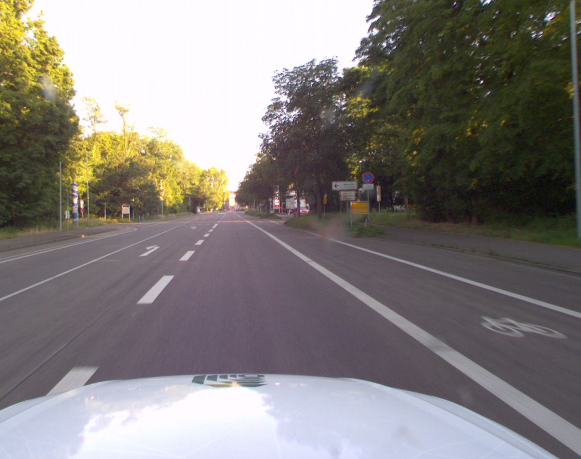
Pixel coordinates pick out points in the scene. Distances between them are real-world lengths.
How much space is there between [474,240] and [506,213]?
5639mm

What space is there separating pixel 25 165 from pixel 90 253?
17.3 m

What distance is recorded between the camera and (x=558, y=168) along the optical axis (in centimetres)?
1894

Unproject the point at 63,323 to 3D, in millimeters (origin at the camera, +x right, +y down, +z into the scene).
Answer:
(-3253, 1319, 5927)

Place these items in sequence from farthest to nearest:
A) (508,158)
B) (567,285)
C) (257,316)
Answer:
(508,158) > (567,285) > (257,316)

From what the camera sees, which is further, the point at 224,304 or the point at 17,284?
the point at 17,284

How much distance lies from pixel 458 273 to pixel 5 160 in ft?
98.7

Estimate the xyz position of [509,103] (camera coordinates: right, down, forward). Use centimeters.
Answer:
(865, -510, 1942)

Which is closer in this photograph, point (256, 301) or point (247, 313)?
point (247, 313)

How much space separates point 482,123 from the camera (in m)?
23.2

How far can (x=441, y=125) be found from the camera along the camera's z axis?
20.5 metres

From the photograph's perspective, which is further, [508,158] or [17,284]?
[508,158]

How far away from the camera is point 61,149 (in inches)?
1171

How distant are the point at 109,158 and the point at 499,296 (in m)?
74.6

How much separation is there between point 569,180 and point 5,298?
21050 mm

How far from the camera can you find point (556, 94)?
62.2ft

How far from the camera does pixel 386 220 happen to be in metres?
38.6

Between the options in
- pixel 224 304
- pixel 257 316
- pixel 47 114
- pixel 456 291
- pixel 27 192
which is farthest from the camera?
pixel 27 192

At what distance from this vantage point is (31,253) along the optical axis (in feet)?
60.9

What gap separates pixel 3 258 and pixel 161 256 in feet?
25.1

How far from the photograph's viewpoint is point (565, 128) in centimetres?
1939

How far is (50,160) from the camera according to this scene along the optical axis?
1321 inches

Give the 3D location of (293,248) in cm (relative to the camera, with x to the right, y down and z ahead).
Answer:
(-8, 71, 1758)
